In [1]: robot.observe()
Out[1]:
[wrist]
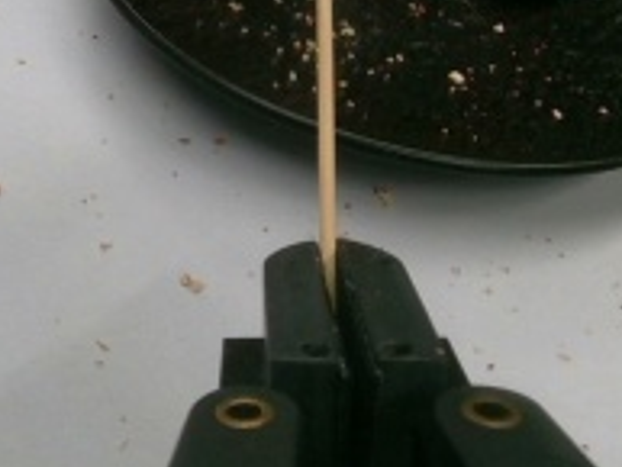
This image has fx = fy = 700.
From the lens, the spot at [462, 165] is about 0.164 m away.
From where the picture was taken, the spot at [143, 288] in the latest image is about 0.154 m away.
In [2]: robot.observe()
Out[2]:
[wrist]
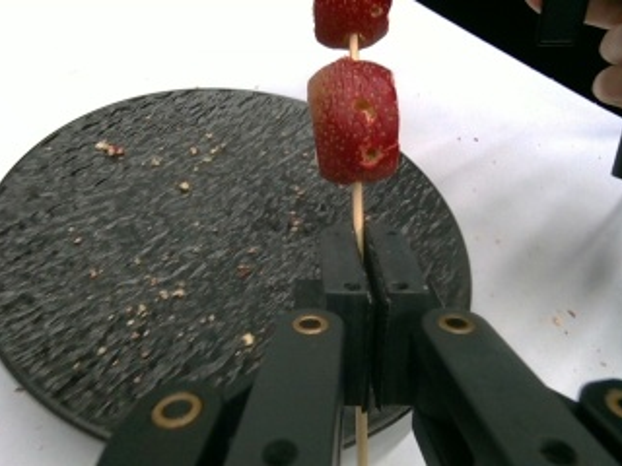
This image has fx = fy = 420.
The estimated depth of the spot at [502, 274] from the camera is 0.232 m.
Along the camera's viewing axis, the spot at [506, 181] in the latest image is 0.294 m out.
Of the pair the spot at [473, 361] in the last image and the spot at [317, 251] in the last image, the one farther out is the spot at [317, 251] in the last image.
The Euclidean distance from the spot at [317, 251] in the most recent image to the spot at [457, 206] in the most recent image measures 0.110 m.
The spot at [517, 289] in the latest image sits 0.226 m from the camera.
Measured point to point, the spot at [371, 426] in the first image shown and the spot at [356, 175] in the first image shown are 0.117 m apart.
